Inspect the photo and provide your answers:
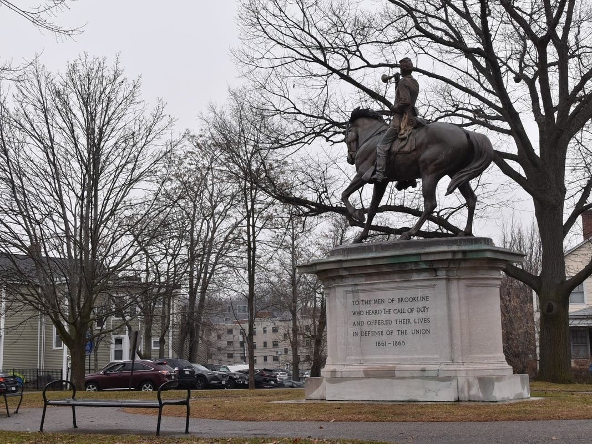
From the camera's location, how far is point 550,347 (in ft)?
72.5

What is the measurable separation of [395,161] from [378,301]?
2.70m

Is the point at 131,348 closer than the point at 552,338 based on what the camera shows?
No

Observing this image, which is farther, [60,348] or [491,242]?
[60,348]

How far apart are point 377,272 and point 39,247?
1521 centimetres

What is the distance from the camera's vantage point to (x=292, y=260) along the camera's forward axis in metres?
46.8

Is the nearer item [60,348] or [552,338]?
[552,338]

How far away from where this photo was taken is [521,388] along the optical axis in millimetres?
13695

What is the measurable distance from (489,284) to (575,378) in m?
24.2

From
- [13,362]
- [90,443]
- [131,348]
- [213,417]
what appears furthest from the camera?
[13,362]

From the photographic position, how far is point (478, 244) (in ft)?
44.2

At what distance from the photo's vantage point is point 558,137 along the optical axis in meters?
23.0

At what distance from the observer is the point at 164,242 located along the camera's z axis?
28922 mm

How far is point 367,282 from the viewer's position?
14.1 metres

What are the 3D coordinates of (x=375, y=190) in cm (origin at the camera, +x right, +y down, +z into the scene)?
(159, -62, 1504)

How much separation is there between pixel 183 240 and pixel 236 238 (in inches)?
128

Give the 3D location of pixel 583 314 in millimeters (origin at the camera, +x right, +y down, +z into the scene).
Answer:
(16747, 5415, 44125)

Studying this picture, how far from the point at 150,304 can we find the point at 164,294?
4226mm

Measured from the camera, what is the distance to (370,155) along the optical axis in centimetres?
1498

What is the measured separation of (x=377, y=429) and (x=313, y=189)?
1493 cm

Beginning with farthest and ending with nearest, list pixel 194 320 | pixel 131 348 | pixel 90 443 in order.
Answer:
1. pixel 194 320
2. pixel 131 348
3. pixel 90 443

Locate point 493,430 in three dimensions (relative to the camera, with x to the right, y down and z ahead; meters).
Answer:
(2.46, 2.59, 9.42)

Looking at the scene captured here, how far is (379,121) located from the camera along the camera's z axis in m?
15.5
